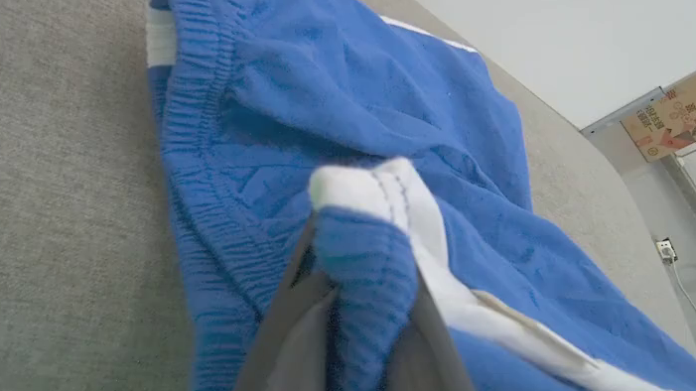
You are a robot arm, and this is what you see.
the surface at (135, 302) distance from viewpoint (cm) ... 14.4
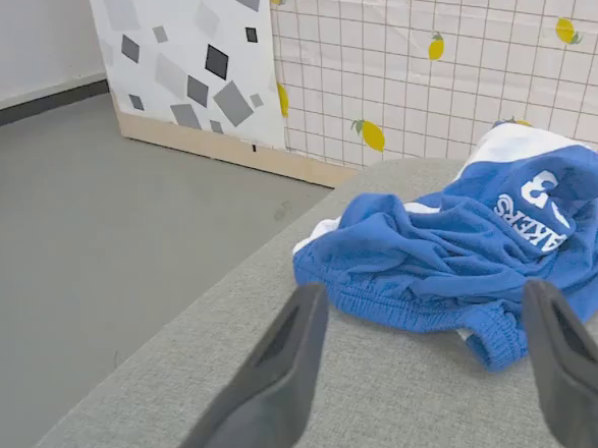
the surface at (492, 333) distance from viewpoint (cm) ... 22.3
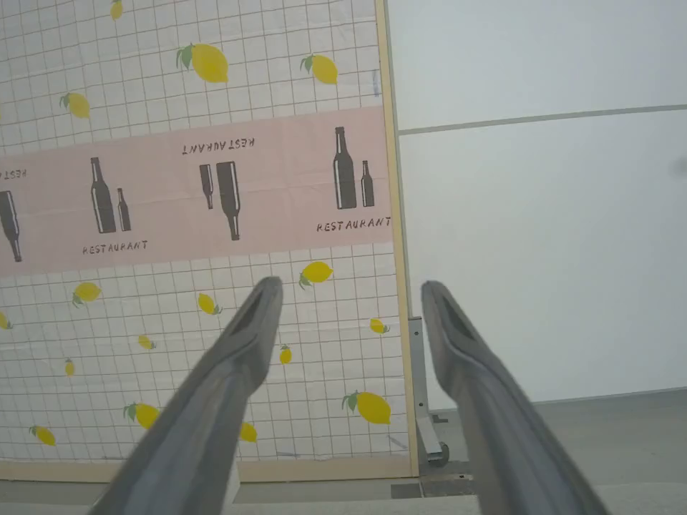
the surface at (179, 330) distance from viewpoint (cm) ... 87.6
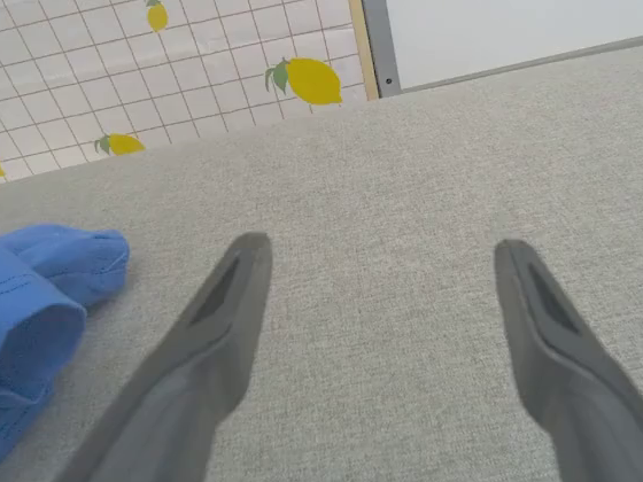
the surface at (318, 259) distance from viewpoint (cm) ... 27.1
